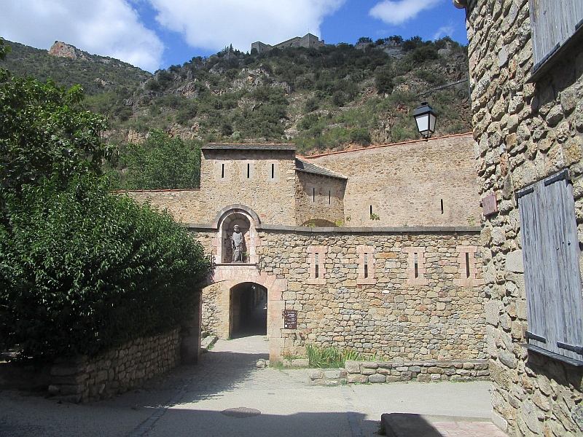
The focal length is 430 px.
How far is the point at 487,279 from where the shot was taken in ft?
16.0

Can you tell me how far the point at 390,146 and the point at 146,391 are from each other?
19.4 metres

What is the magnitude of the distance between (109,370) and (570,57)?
826 centimetres

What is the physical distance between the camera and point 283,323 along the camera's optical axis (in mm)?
11734

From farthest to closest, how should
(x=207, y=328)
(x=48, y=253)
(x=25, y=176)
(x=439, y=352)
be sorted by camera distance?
(x=207, y=328) > (x=439, y=352) > (x=25, y=176) > (x=48, y=253)

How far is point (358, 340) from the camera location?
38.5ft

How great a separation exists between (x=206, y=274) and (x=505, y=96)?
9.46 m

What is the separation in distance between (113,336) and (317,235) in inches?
239

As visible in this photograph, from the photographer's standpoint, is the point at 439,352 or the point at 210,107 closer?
the point at 439,352

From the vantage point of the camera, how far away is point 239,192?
21.4m

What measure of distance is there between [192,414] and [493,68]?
6.76m

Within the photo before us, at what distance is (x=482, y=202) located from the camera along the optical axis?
4918 mm

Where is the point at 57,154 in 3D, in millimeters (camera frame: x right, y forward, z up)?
(-5567, 10180, 1532)

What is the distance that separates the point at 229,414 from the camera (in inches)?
288

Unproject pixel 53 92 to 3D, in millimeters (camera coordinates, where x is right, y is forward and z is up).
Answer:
(-6491, 11688, 3449)

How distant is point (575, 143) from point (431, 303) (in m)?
9.21

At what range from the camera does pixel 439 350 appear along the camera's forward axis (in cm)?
1165

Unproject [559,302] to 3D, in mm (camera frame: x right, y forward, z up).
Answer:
(2110, 3375, -663)

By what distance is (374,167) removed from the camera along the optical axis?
24.5m

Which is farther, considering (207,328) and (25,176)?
(207,328)

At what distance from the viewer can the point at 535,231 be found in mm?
3723

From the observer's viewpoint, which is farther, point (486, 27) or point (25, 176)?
point (25, 176)

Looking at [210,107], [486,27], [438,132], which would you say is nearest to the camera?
[486,27]
